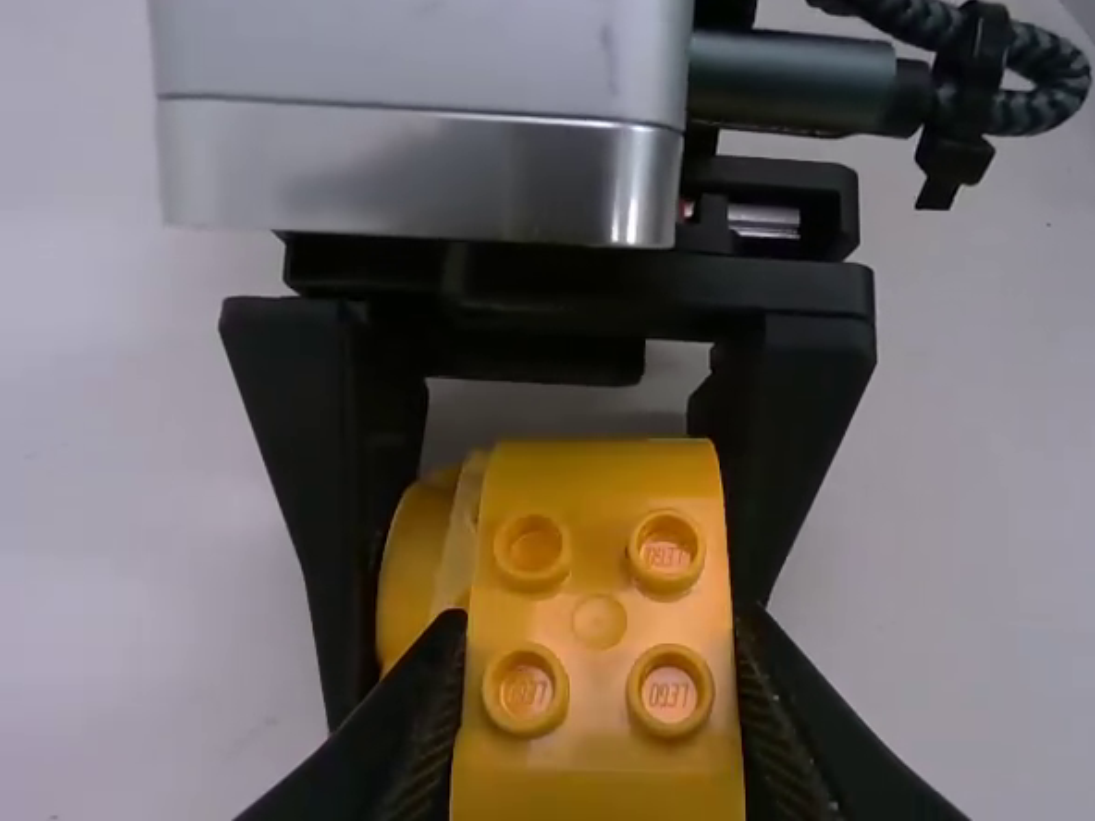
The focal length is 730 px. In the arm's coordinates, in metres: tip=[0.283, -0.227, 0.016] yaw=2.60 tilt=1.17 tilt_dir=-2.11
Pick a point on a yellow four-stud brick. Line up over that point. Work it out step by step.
Yellow four-stud brick: pixel (600, 620)
Where the gripper would land: (605, 646)
Offset right in the picture: about -0.001 m
Offset up in the picture: about -0.001 m
Picture right, in the arm's axes = (cos(yaw), sin(yaw)) = (cos(2.60), sin(2.60)) = (-0.857, 0.516)
Picture up, in the arm's axes = (-sin(yaw), cos(yaw)) = (-0.516, -0.857)
Move = offset right * picture right + offset up * picture up = -0.001 * (-0.857, 0.516) + (-0.001) * (-0.516, -0.857) = (0.001, 0.000) m
New position = tip + move = (0.283, -0.227) + (0.001, 0.000) = (0.284, -0.227) m
Distance to move = sqrt(0.001^2 + 0.000^2) = 0.001 m
Lined up already (within 0.02 m)? 0.001 < 0.02, so yes
